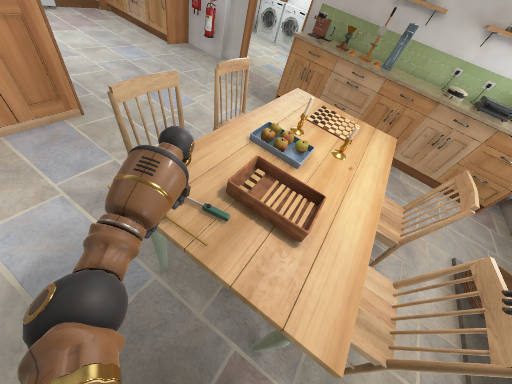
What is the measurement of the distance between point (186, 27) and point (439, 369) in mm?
5122

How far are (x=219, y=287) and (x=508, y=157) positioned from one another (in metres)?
3.128

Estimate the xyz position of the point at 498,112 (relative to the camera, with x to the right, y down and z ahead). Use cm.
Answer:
(251.3, -82.4, 214.7)

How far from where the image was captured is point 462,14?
2.177 meters

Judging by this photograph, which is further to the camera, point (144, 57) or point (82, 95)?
point (144, 57)

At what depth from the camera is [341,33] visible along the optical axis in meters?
2.782

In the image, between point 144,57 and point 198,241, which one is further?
point 144,57

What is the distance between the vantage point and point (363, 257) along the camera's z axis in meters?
0.762

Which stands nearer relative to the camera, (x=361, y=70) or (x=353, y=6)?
(x=361, y=70)

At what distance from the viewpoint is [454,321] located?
1.538m

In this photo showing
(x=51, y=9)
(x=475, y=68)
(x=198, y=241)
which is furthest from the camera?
(x=51, y=9)

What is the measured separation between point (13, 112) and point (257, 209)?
213.3 centimetres

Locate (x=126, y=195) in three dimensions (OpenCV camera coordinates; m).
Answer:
(-0.207, 0.006, 0.332)

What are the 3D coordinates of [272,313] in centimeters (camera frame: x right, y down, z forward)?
(4.5, 33.0, 56.3)

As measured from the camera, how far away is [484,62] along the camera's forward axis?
2.270m

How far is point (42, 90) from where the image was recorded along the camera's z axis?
5.408ft

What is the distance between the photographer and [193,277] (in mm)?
1285

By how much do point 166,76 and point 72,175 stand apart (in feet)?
3.662

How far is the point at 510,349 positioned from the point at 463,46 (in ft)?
10.207

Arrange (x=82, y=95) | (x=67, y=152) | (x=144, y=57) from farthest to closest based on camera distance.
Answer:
(x=144, y=57) → (x=82, y=95) → (x=67, y=152)

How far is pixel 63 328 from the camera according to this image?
201 millimetres

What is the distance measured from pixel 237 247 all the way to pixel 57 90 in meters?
2.161

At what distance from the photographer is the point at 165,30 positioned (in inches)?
140.51
